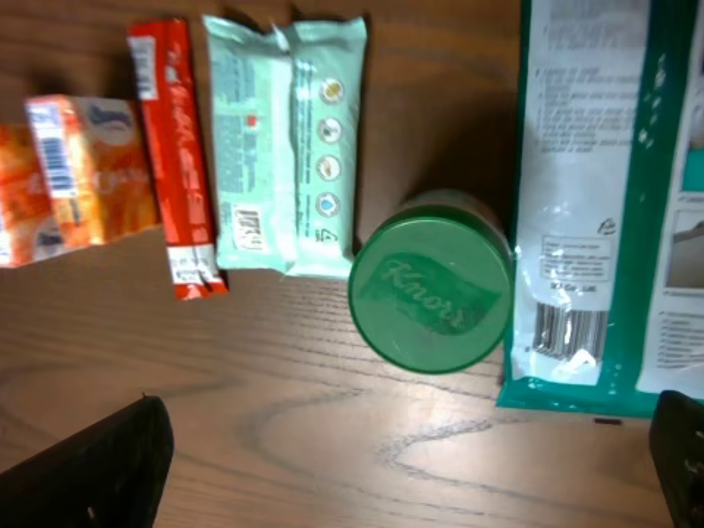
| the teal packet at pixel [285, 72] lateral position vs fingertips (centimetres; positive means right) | -6 |
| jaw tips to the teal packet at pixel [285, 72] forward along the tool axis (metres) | 0.17 |
